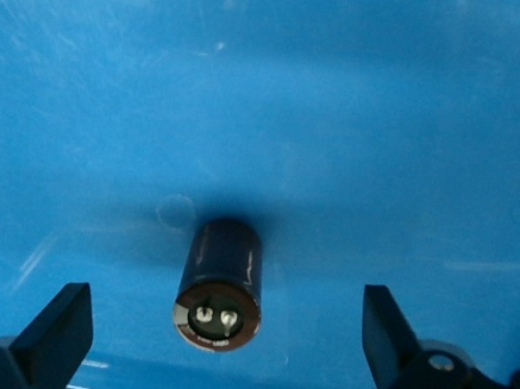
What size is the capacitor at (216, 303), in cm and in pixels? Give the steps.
Actual size ≈ 4.9 cm
Endpoints: (216, 351), (218, 219)
Size in pixels = √((218 - 216)² + (351 - 219)²) = 132 px
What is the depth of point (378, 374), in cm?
13.0
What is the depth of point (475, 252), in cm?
19.1
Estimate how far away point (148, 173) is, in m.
0.182
